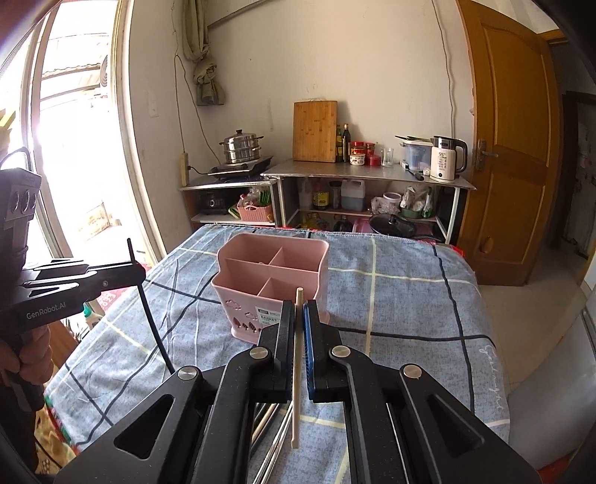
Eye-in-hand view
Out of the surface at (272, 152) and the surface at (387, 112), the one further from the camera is the surface at (272, 152).
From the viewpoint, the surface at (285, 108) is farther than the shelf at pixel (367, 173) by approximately 0.26 m.
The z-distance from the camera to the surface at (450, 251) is 0.48 m.
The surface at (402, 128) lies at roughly 1.26 m from the camera.
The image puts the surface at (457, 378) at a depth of 0.22 m.
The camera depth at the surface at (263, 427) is 0.21 m.
